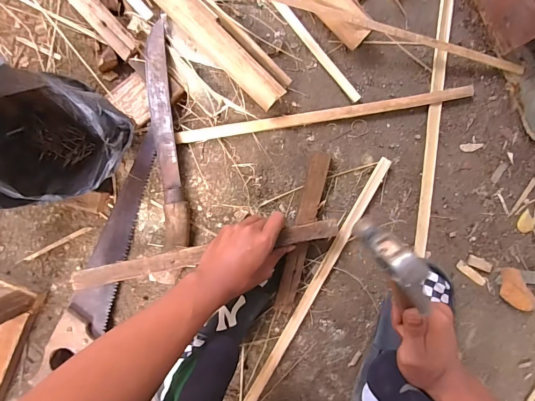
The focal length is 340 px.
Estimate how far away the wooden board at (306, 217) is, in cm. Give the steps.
Edge pixels: (323, 153), (280, 312)
Real size: about 24.9 cm
Size in the image = sqrt((323 - 280)^2 + (312 - 153)^2) = 165 px
Depth = focal length * real size / size in the image = 340 * 24.9 / 165 = 51.3 cm
